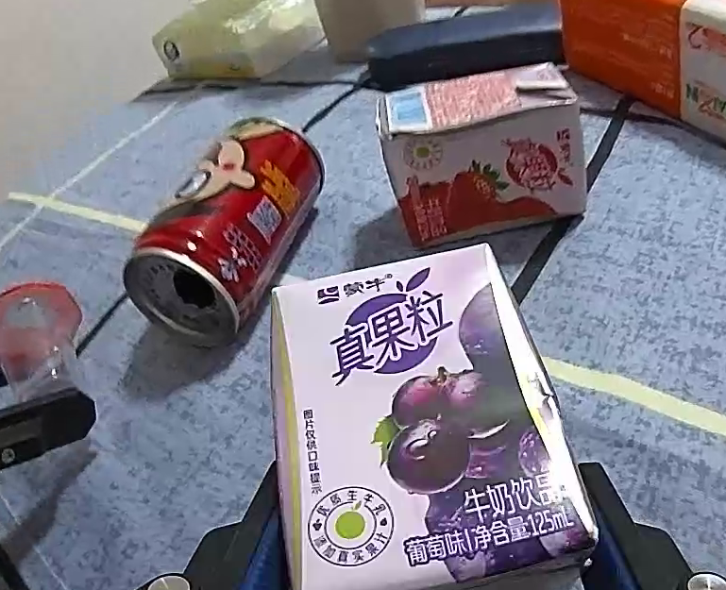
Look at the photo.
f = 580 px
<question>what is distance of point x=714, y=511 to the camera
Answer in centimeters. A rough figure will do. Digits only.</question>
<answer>12</answer>
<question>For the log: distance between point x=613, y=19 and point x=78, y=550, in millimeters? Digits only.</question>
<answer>321</answer>
